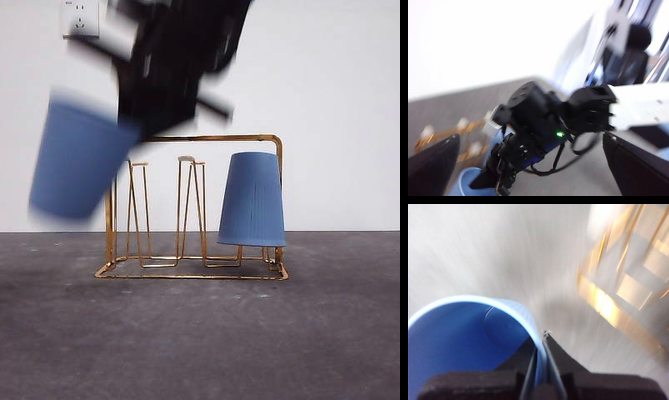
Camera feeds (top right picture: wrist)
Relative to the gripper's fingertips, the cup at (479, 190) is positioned 100 millimetres left, 239 millimetres down and 205 millimetres forward.
